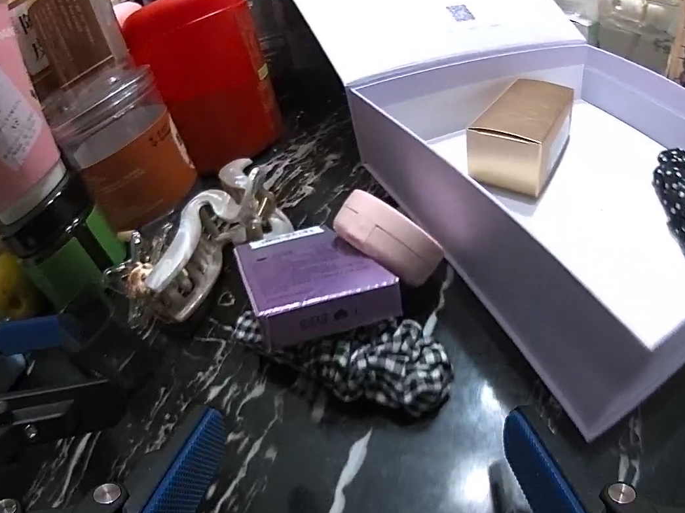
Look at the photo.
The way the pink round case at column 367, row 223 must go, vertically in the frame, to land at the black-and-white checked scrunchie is down.
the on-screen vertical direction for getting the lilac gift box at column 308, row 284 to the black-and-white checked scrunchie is down
